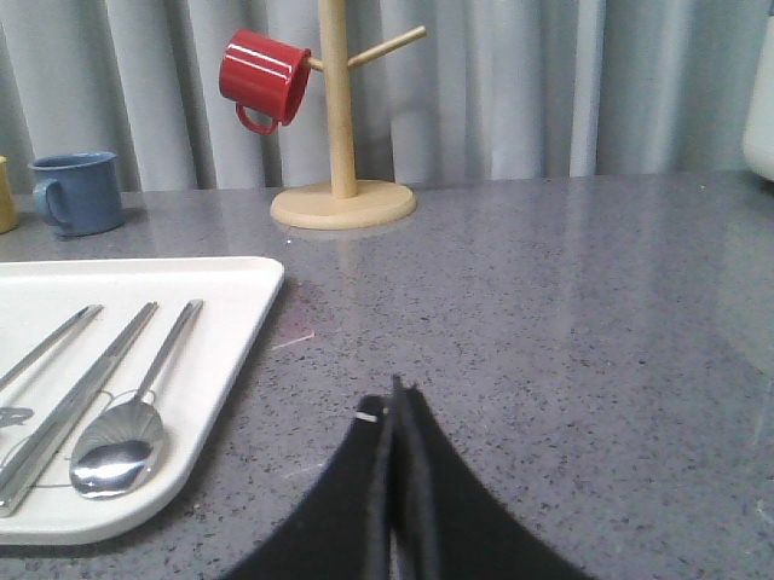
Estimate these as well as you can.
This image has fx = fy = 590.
- width (the red mug at (264, 71)): 77 millimeters
- camera depth of the spoon at (114, 458): 249 millimeters
- sensor-to-tray at (41, 293) distance: 435 millimeters
